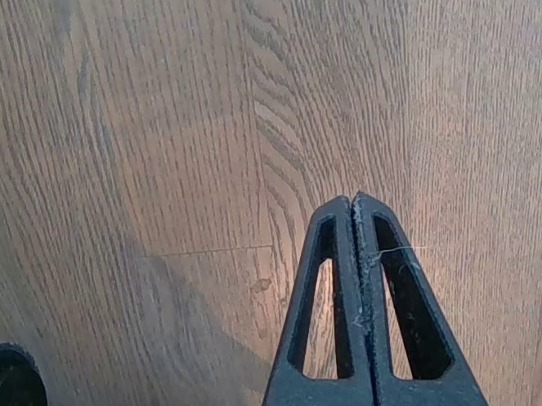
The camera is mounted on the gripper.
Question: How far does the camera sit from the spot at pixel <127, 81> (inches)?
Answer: The spot at pixel <127, 81> sits 17.2 inches from the camera.

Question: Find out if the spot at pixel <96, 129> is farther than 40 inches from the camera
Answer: no

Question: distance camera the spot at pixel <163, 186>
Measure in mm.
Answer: The spot at pixel <163, 186> sits 465 millimeters from the camera.

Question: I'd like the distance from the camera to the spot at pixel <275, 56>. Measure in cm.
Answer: The camera sees the spot at pixel <275, 56> at a depth of 41.9 centimeters.

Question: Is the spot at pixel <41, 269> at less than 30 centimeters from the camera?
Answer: no

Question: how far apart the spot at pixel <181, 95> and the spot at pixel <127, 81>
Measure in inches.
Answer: The 3D distance between the spot at pixel <181, 95> and the spot at pixel <127, 81> comes to 1.7 inches.

